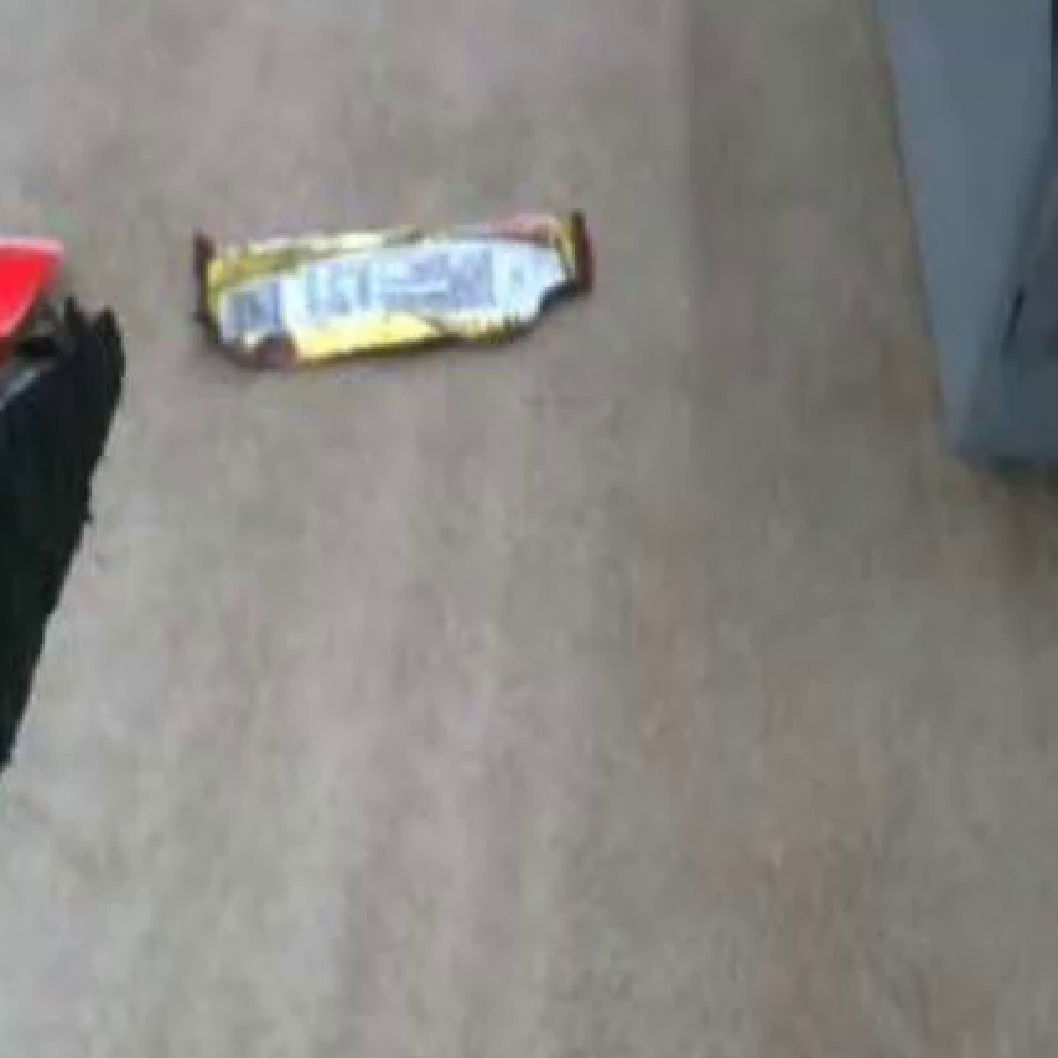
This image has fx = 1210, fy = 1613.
From the look of it, the yellow wrapper is 24 in from the camera.
Measured along its longest side, the yellow wrapper is about 8 in.
